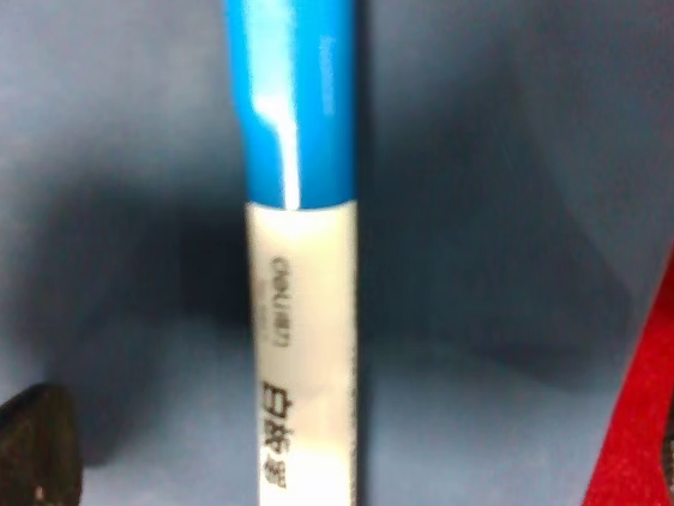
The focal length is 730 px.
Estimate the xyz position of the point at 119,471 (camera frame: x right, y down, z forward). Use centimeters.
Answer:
(-3.7, 3.7, 12.5)

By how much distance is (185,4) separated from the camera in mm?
106

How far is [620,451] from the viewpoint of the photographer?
0.134m

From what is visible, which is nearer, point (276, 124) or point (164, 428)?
point (276, 124)

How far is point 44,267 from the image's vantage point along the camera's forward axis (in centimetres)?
11.5

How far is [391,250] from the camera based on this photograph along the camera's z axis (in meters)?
0.120

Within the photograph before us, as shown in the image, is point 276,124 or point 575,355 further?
point 575,355

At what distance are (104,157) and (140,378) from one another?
0.120 feet

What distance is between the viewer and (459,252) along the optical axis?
121 millimetres

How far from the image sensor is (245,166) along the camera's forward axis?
113mm

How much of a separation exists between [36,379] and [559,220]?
90 millimetres

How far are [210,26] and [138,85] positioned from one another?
0.045ft

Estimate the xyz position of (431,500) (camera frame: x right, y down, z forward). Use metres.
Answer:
(0.017, 0.045, 0.132)

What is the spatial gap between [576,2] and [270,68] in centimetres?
5.1

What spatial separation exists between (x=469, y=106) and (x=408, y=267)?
28mm

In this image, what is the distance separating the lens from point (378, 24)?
11.2cm

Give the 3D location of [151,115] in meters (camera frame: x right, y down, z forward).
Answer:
(-0.028, -0.021, 0.110)

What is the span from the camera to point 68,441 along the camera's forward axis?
0.120 meters

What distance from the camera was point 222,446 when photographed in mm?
125

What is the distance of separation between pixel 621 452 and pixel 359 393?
0.050 m
